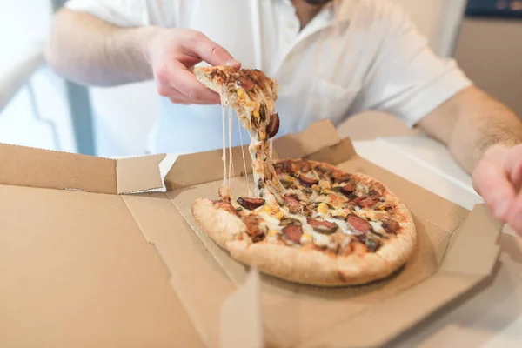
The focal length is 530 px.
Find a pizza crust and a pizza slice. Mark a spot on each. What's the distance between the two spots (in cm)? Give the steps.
Pizza crust: at (312, 257), depth ≈ 60.5 cm
Pizza slice: at (251, 117), depth ≈ 73.5 cm
Offset across the image ≈ 18.7 cm
Depth offset = 73.5 - 60.5 = 13.0 cm
Straight-line distance = √(offset across the image² + depth offset²) = √(18.7² + 13.0²) = 22.8 cm
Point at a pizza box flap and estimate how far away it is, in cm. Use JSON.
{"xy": [283, 149], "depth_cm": 89.9}
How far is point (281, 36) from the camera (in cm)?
99.0
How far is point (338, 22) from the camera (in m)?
1.00
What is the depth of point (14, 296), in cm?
53.6
